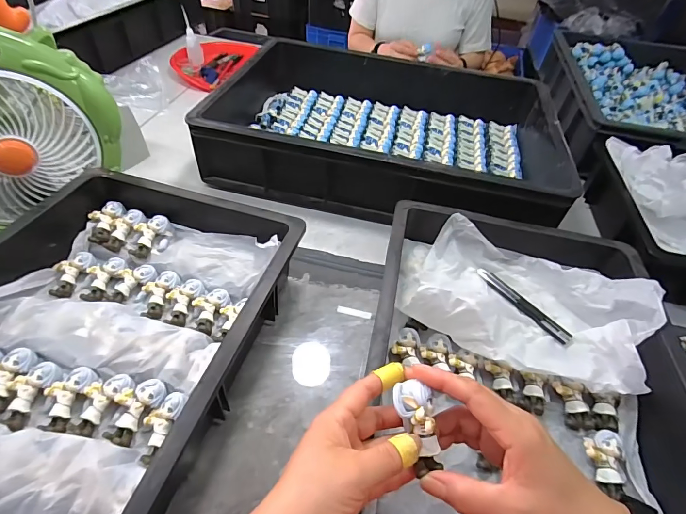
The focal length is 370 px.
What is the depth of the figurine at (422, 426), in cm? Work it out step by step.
Edge pixels: (407, 380), (436, 471)
Physical size ≈ 6.7 cm
Size in the image = sqrt((436 - 407)^2 + (471 - 380)^2) = 96 px
Depth = focal length * physical size / size in the image = 370 * 6.7 / 96 = 25.8 cm
